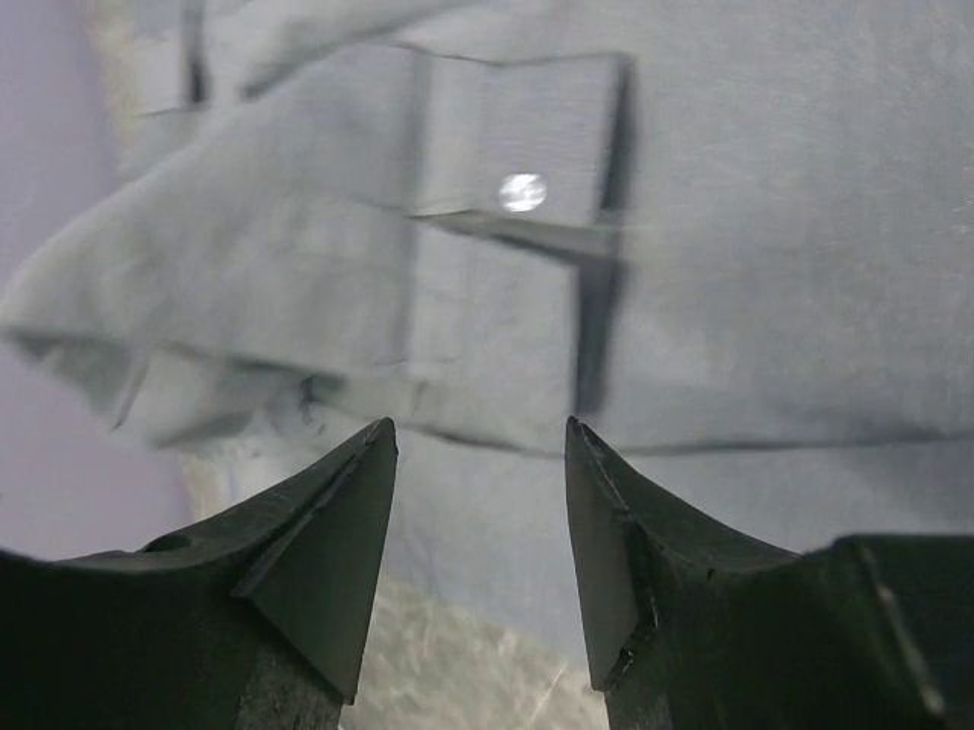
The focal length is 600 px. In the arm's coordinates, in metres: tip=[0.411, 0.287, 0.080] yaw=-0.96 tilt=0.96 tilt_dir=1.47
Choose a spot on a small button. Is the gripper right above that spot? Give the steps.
Small button: at (525, 189)
Where the gripper would land: (623, 381)
Gap right in the image ≈ -0.046 m
Gap up in the image ≈ 0.058 m
Image right, in the arm's axes = (cos(yaw), sin(yaw)) = (cos(-0.96), sin(-0.96)) = (0.574, -0.819)
Image up, in the arm's axes = (-sin(yaw), cos(yaw)) = (0.819, 0.574)
Move = gap right × image right + gap up × image up = -0.046 × (0.574, -0.819) + 0.058 × (0.819, 0.574) = (0.021, 0.071) m
New position = tip + move = (0.411, 0.287) + (0.021, 0.071) = (0.432, 0.358) m
Length of the move = √(0.021² + 0.071²) = 0.074 m
Lined up (within 0.02 m)? 0.074 ≥ 0.02, so no
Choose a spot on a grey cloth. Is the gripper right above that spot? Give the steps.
Grey cloth: at (779, 181)
Where the gripper would land: (623, 381)
Gap right in the image ≈ 0.039 m
Gap up in the image ≈ 0.061 m
Image right, in the arm's axes = (cos(yaw), sin(yaw)) = (cos(-0.96), sin(-0.96)) = (0.574, -0.819)
Image up, in the arm's axes = (-sin(yaw), cos(yaw)) = (0.819, 0.574)
Move = gap right × image right + gap up × image up = 0.039 × (0.574, -0.819) + 0.061 × (0.819, 0.574) = (0.072, 0.003) m
New position = tip + move = (0.411, 0.287) + (0.072, 0.003) = (0.483, 0.290) m
Length of the move = √(0.072² + 0.003²) = 0.072 m
Lined up (within 0.02 m)? 0.072 ≥ 0.02, so no
